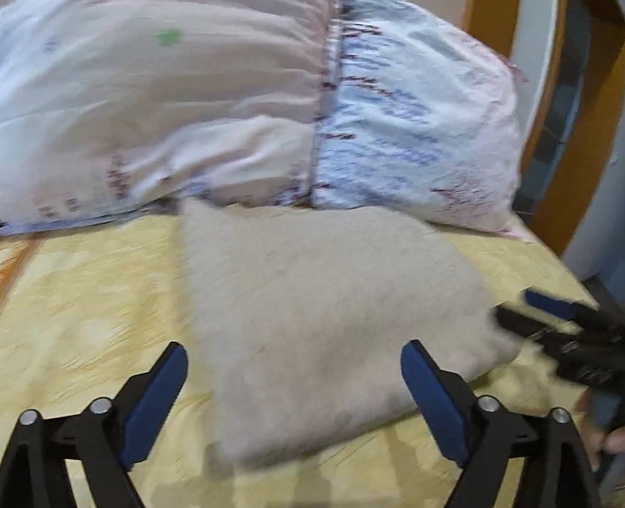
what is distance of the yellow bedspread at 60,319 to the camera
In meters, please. about 0.163 m
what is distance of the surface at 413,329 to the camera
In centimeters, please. about 18.5 cm
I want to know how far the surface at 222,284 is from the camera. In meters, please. about 0.167 m
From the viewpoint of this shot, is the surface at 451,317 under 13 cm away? no
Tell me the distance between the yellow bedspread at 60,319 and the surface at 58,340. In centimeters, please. about 2.1 cm
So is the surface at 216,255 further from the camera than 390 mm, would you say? no
